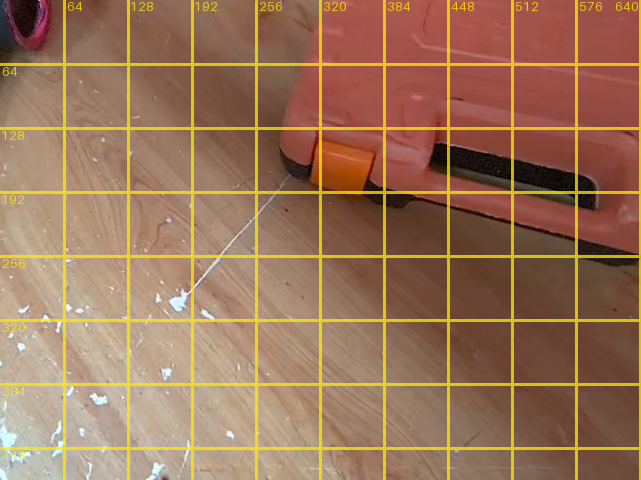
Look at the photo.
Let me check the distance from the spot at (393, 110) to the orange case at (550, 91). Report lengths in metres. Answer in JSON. {"answer_m": 0.087}
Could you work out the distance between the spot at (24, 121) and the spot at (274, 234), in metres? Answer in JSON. {"answer_m": 0.228}
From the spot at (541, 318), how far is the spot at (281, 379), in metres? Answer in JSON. {"answer_m": 0.154}
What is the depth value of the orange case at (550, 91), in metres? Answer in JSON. {"answer_m": 0.357}
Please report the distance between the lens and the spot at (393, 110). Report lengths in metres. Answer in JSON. {"answer_m": 0.343}
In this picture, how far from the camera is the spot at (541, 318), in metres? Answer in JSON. {"answer_m": 0.359}
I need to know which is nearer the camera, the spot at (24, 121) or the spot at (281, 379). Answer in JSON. {"answer": "spot at (281, 379)"}
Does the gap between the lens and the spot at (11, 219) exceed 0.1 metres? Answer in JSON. {"answer": true}
